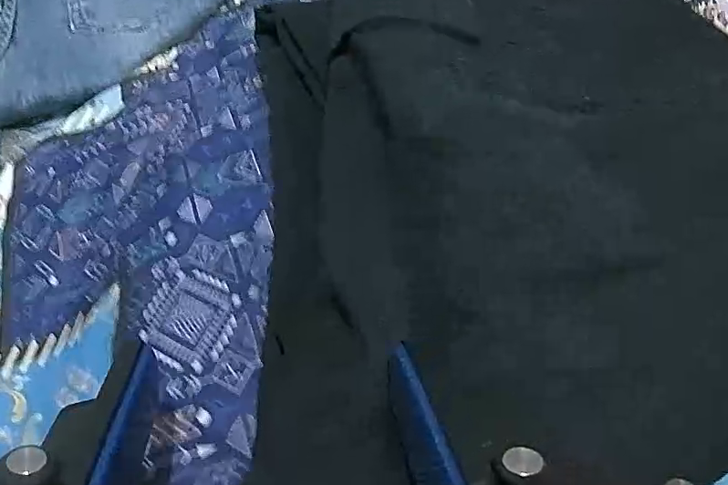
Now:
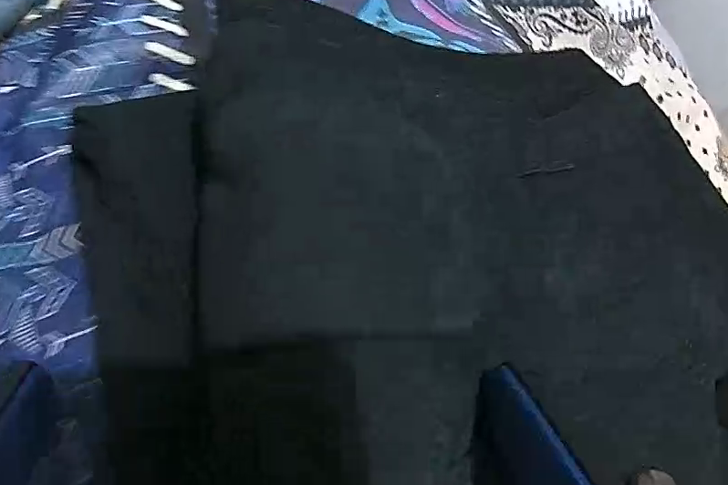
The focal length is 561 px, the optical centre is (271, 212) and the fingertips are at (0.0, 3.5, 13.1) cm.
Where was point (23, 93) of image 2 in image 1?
[222, 45]
